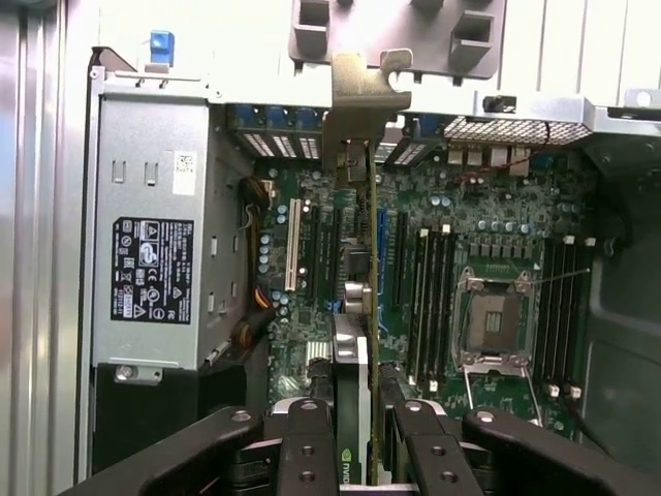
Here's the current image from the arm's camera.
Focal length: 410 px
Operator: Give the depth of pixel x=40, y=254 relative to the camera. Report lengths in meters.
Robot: 0.413 meters
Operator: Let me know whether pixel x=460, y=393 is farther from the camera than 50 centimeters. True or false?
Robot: False
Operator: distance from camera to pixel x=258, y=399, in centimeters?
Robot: 33.9 centimeters
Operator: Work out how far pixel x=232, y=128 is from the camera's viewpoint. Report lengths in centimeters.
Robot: 28.4 centimeters
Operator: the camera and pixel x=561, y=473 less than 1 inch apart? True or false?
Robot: False
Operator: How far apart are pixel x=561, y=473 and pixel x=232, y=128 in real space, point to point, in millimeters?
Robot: 267 millimeters
